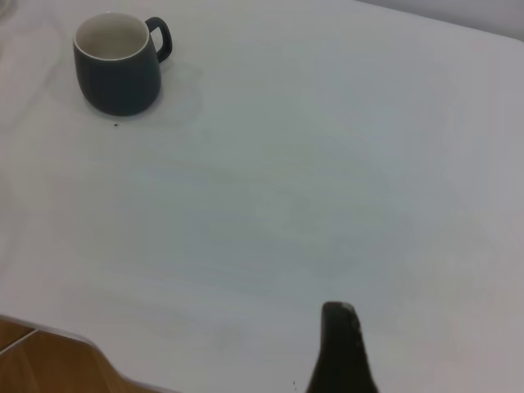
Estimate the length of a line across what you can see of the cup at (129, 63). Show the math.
Actual size: about 9.1 cm
Edges: (75, 63), (159, 63)
Size in the image = 159 - 75 = 84 px
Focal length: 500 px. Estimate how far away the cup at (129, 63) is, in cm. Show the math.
Distance from the camera = focal length * actual size / size in the image = 500 * 9.1 / 84 = 54.2 cm
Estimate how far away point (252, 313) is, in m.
0.480
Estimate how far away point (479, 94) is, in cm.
65.1
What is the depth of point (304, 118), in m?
0.612
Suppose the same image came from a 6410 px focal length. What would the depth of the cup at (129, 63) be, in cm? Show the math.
Distance from the camera = focal length * actual size / size in the image = 6410 * 9.1 / 84 = 694.4 cm
